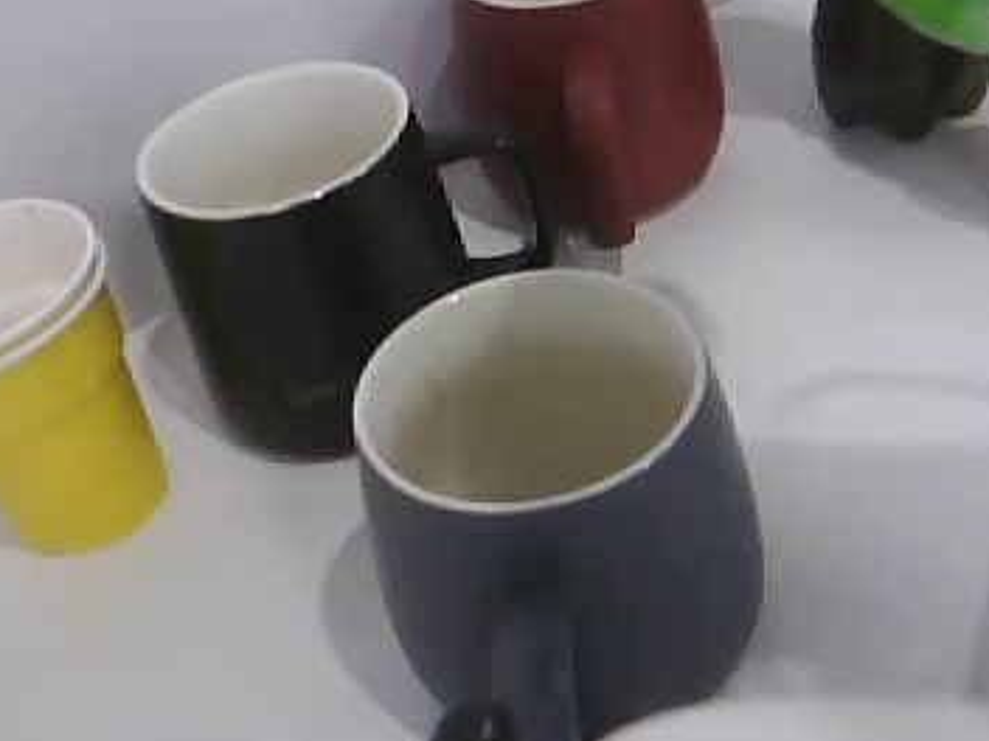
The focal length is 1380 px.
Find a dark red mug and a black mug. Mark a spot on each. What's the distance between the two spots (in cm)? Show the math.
Dark red mug: pixel (585, 54), depth ≈ 43.0 cm
Black mug: pixel (304, 239), depth ≈ 37.3 cm
Offset across the image ≈ 10.3 cm
Depth offset = 43.0 − 37.3 = 5.7 cm
Straight-line distance = √(offset across the image² + depth offset²) = √(10.3² + 5.7²) = 11.8 cm
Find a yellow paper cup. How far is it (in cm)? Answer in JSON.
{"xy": [12, 366], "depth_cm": 35.4}
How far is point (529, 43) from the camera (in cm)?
43.4
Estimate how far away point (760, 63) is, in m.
0.547
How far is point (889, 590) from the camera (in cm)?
34.3
